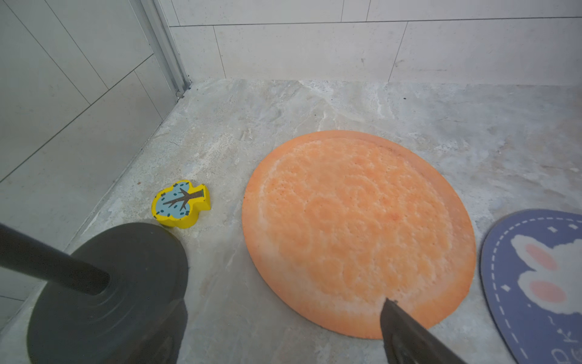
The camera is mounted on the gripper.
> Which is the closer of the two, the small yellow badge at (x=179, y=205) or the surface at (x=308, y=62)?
The small yellow badge at (x=179, y=205).
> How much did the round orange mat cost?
I can't tell what it cost from the photo.
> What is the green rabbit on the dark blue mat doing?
The rabbit design on the dark blue mat is white and pink, not green.
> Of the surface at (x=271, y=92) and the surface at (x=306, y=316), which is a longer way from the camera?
The surface at (x=271, y=92).
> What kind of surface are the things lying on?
A grey, marble-look floor
